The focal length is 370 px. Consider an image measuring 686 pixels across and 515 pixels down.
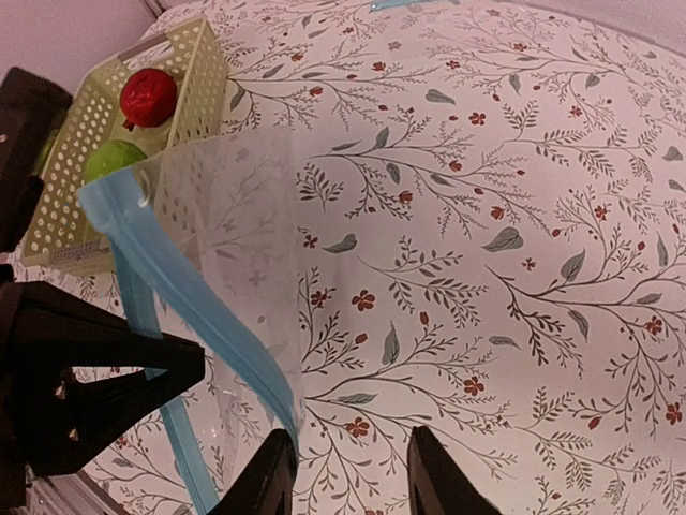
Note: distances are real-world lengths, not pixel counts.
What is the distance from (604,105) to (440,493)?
15.58 inches

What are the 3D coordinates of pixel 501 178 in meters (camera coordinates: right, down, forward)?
(0.133, -0.066, 0.288)

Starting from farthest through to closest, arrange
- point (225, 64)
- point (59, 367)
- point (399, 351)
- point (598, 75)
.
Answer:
point (225, 64), point (598, 75), point (399, 351), point (59, 367)

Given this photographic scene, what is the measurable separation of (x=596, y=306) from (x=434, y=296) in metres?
0.13

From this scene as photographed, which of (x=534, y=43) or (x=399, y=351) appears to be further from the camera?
(x=534, y=43)

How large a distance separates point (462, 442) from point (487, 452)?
2.0cm

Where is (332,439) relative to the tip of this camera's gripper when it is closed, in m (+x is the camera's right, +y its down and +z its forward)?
(-0.010, 0.082, 0.153)

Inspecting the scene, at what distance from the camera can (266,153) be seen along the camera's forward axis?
34.9 centimetres

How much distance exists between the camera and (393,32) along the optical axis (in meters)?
0.38

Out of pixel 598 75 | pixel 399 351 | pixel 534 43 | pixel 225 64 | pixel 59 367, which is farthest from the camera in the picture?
pixel 225 64

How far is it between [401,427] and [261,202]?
22.7 centimetres

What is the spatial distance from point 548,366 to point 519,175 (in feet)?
0.52

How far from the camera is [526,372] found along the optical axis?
233 mm

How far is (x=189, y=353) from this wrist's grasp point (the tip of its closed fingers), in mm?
80

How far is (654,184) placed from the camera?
9.98 inches

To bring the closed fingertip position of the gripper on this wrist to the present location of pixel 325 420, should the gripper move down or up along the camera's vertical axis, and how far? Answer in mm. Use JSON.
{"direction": "down", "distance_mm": 69}

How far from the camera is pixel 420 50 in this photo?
0.36m

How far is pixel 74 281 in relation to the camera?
1.155ft

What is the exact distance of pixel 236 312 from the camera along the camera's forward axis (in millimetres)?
297

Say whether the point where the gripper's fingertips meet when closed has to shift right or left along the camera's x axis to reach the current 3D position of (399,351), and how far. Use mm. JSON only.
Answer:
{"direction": "right", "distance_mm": 38}

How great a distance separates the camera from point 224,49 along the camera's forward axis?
44.0cm

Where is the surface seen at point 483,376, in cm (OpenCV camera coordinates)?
(10.0, 8.6, 24.0)

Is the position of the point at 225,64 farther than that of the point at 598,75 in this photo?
Yes

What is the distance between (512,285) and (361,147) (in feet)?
0.59

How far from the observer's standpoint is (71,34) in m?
0.44

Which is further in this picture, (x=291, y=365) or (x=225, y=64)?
(x=225, y=64)

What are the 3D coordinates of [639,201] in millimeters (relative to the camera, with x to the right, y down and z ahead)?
(265, -49, 253)
